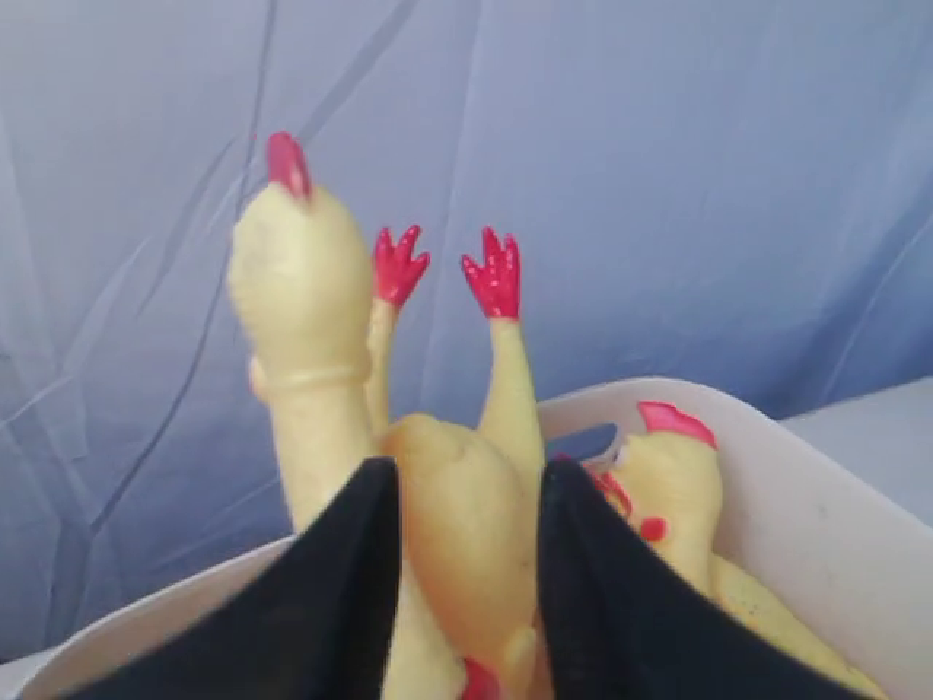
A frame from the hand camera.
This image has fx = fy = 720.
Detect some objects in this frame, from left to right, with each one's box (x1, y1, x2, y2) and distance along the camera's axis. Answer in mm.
yellow rubber chicken: [227, 134, 496, 700], 177 mm
yellow rubber chicken: [367, 226, 545, 697], 227 mm
yellow rubber chicken: [593, 402, 886, 699], 347 mm

